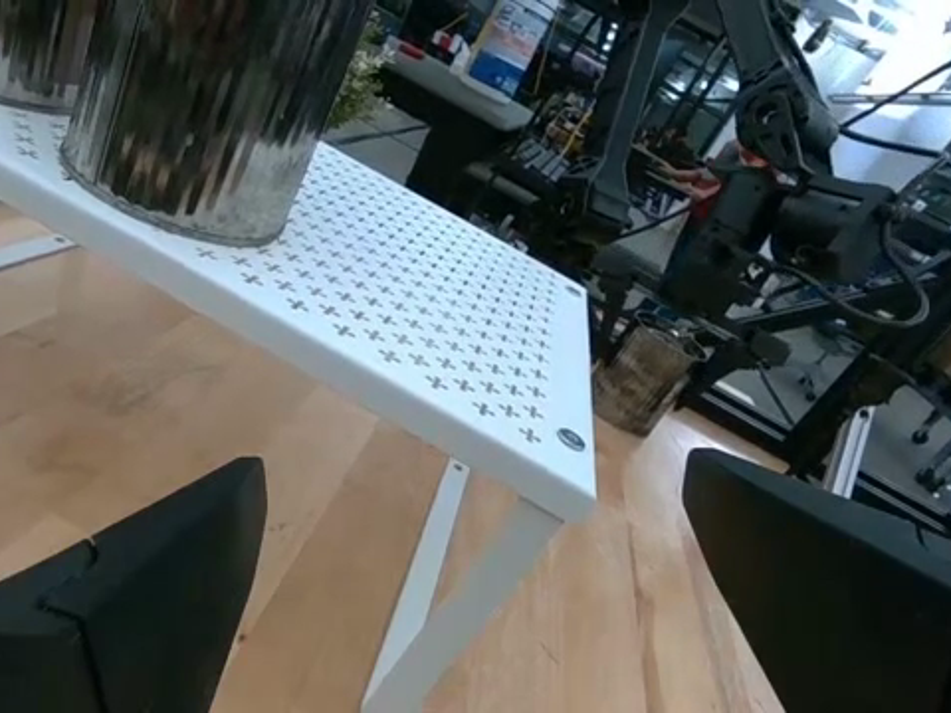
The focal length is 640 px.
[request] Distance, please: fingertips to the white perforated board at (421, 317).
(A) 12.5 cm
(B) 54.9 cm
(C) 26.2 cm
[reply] A
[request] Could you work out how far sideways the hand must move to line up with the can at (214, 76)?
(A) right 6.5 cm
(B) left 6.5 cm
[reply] B
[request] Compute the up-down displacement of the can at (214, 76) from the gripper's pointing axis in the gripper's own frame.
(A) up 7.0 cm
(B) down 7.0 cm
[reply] A
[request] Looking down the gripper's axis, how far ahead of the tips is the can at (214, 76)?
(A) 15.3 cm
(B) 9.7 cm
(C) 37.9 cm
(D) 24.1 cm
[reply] B
